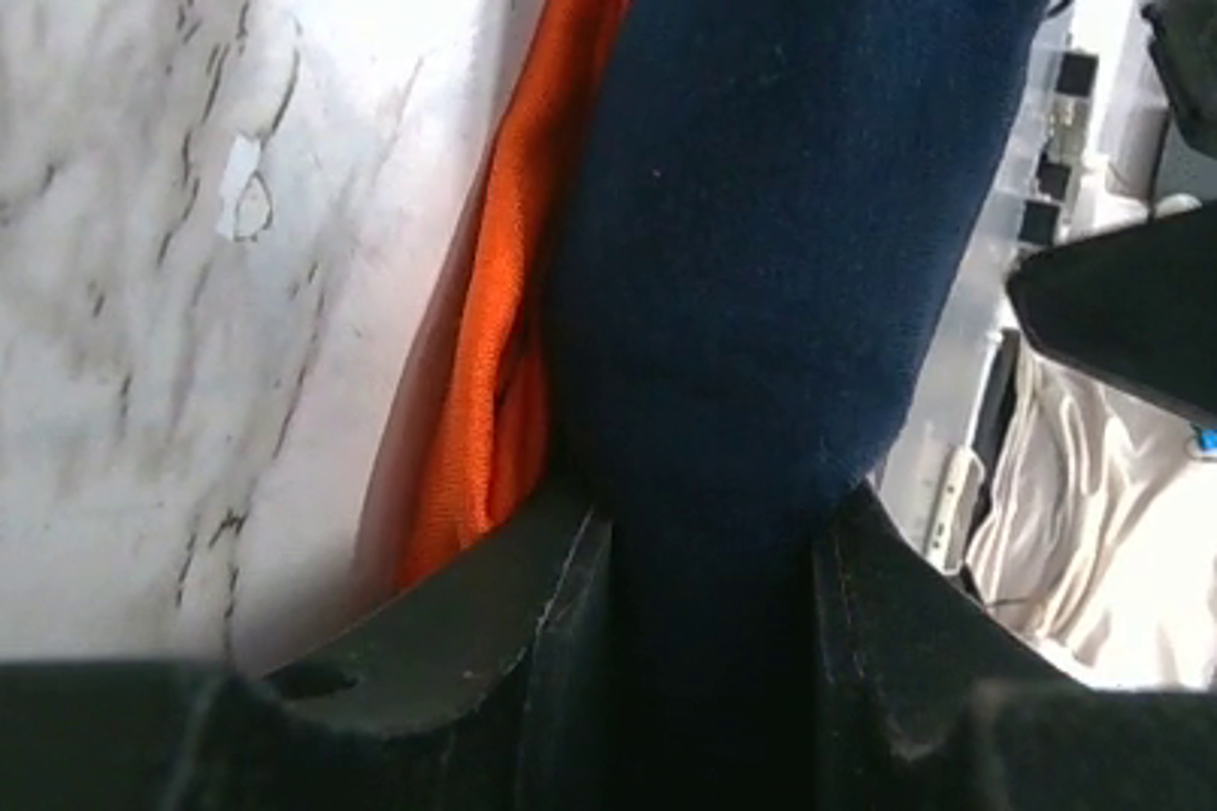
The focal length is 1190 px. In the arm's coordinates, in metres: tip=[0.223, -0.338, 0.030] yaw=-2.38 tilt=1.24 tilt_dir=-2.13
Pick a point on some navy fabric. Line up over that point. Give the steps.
Navy fabric: at (815, 68)
Where the gripper would land: (591, 439)
Offset right in the picture ≈ -0.002 m
Offset up in the picture ≈ 0.057 m
Picture right, in the arm's axes = (cos(yaw), sin(yaw)) = (cos(-2.38), sin(-2.38)) = (-0.724, -0.690)
Picture up, in the arm's axes = (-sin(yaw), cos(yaw)) = (0.690, -0.724)
Move = offset right × picture right + offset up × picture up = -0.002 × (-0.724, -0.690) + 0.057 × (0.690, -0.724) = (0.041, -0.040) m
Goal = tip + move = (0.223, -0.338) + (0.041, -0.040) = (0.264, -0.378) m
Length of the move = √(0.041² + (-0.040)²) = 0.057 m
Lined up to begin with (within 0.02 m)? 0.057 ≥ 0.02, so no
